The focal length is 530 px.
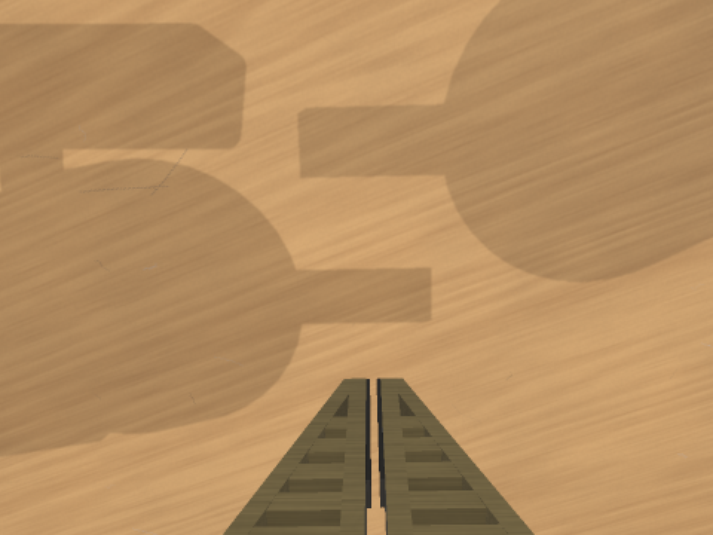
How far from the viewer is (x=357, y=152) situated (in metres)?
0.134

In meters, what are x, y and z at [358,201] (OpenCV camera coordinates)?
(0.001, -0.017, 0.138)

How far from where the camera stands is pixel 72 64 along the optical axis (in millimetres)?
129

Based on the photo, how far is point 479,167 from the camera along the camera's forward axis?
5.31 inches

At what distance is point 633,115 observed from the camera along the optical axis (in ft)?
0.426

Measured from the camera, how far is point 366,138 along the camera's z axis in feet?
0.437

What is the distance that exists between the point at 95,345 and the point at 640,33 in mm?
164

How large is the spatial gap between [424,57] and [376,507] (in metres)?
0.135

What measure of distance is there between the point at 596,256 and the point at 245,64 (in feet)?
0.337

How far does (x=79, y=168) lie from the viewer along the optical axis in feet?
0.451

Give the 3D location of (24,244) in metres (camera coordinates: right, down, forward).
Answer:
(-0.090, -0.006, 0.144)

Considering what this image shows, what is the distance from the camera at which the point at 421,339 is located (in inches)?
5.94

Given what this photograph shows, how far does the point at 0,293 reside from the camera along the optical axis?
0.149 m

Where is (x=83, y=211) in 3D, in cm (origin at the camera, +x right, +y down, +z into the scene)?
(-7.2, -1.5, 14.1)

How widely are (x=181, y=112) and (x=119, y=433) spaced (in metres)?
0.099

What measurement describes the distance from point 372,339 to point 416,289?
0.020 meters

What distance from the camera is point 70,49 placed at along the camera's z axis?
12.8 cm
